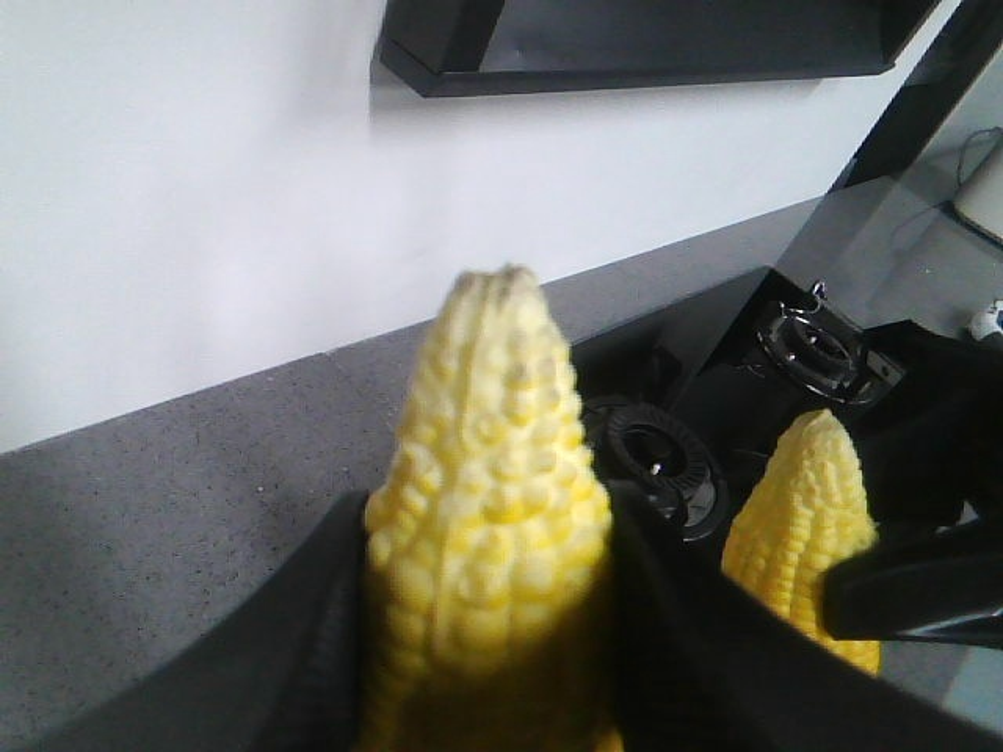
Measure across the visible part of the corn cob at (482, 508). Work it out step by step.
Real size ≈ 3.4 cm
Opposite edges: (365, 508), (610, 508)
Size in pixels = 610 − 365 = 245 px
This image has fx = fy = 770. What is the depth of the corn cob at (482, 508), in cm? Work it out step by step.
Depth = focal length × real size / size in pixels = 770 × 3.4 / 245 = 10.7 cm
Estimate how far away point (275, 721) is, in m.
0.06
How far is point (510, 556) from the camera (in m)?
0.10
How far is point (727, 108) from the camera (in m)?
0.97
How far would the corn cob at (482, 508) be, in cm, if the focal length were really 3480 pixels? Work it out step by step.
Depth = focal length × real size / size in pixels = 3480 × 3.4 / 245 = 48.3 cm
